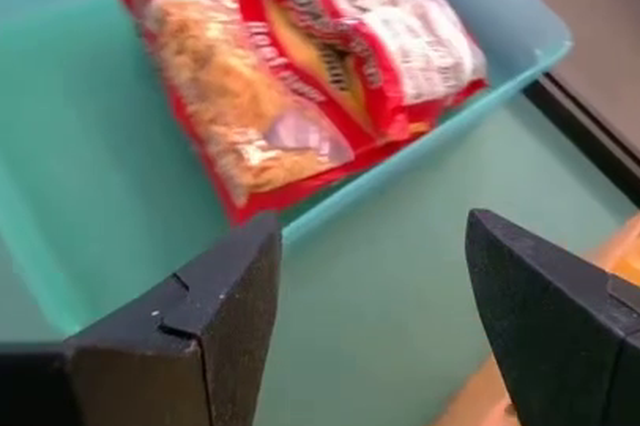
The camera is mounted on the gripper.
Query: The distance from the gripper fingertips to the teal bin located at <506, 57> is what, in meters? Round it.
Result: 0.21 m
